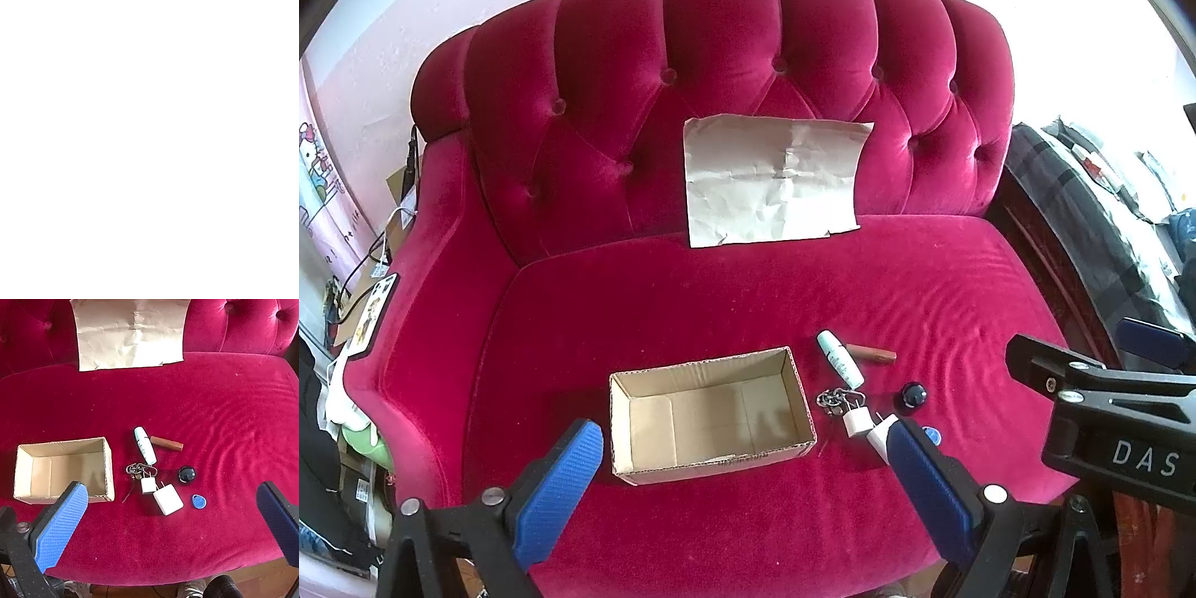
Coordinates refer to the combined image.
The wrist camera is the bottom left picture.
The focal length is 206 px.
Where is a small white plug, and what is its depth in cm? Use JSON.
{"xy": [148, 485], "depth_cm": 39.7}
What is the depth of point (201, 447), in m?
0.466
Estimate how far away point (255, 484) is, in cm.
43.5
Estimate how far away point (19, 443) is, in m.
0.424
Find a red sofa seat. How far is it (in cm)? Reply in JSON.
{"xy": [210, 405], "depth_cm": 51.7}
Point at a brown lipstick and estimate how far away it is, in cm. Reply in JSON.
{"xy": [166, 443], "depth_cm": 45.1}
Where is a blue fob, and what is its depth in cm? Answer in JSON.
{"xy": [197, 501], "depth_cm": 40.4}
